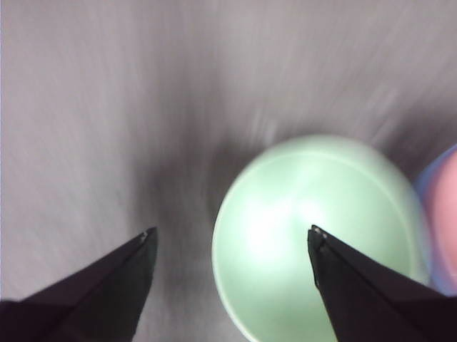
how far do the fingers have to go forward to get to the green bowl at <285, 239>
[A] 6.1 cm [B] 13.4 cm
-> B
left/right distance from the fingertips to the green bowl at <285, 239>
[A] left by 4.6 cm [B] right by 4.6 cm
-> B
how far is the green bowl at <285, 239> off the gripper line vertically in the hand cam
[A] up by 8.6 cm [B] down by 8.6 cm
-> B
